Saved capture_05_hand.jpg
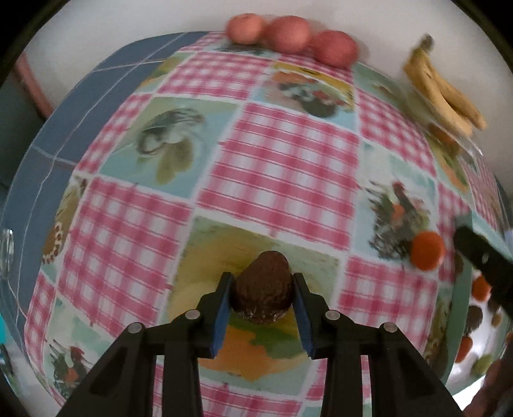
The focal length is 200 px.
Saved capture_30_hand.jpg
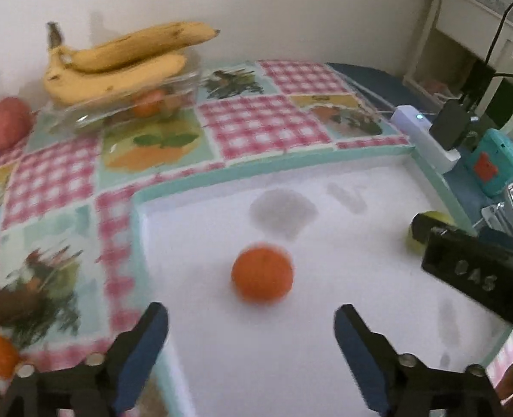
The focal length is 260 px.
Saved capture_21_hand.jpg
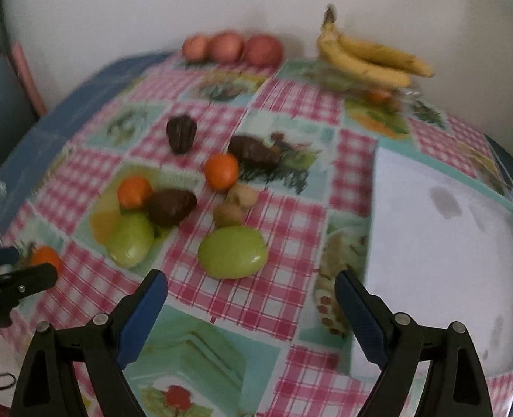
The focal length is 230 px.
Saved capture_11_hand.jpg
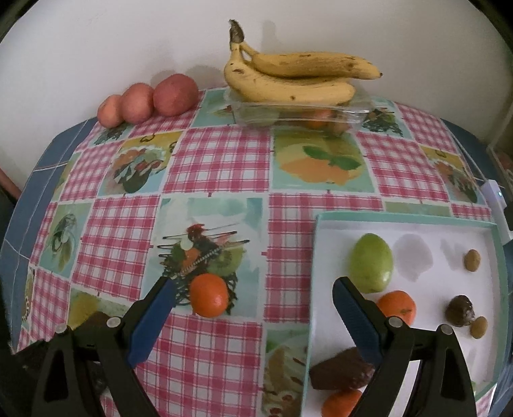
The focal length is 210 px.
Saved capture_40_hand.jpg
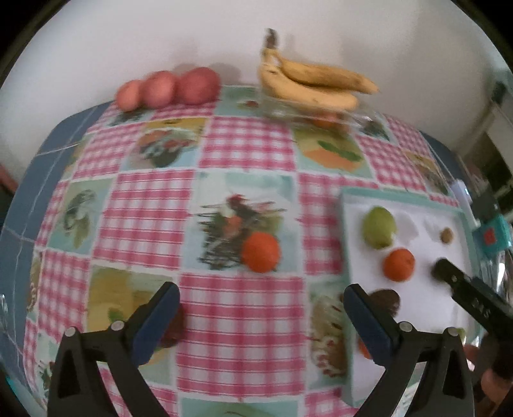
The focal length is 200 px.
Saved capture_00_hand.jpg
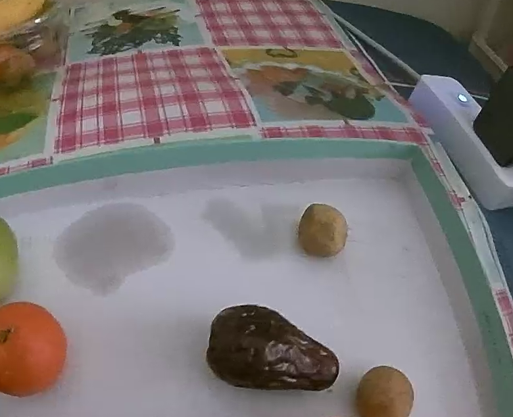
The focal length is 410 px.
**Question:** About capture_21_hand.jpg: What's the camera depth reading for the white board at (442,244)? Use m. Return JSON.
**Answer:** {"result_m": 0.17}

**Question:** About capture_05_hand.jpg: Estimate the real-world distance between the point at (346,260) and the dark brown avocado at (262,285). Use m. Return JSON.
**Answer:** {"result_m": 0.08}

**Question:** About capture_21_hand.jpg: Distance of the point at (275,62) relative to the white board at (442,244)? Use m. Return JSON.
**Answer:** {"result_m": 0.41}

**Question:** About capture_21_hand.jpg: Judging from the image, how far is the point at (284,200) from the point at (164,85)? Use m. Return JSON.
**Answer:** {"result_m": 0.31}

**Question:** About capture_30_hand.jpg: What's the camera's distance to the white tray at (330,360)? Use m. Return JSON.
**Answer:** {"result_m": 0.15}

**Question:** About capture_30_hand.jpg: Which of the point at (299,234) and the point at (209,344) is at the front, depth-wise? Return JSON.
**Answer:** {"result": "point at (209,344)"}

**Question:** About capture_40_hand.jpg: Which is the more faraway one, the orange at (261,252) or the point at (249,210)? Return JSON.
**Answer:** {"result": "point at (249,210)"}

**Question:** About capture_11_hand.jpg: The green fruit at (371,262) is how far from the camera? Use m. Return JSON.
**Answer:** {"result_m": 0.13}

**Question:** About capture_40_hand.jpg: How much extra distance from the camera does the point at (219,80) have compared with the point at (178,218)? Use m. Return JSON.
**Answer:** {"result_m": 0.08}

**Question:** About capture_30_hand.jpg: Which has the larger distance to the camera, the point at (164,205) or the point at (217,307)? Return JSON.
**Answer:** {"result": "point at (164,205)"}

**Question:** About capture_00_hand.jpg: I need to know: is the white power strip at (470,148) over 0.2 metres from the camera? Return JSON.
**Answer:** {"result": true}

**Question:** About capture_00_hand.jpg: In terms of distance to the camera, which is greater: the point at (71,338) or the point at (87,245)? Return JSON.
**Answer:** {"result": "point at (87,245)"}

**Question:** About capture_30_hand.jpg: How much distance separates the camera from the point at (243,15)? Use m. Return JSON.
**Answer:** {"result_m": 0.34}

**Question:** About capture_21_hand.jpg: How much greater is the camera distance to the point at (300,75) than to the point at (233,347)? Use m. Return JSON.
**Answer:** {"result_m": 0.22}

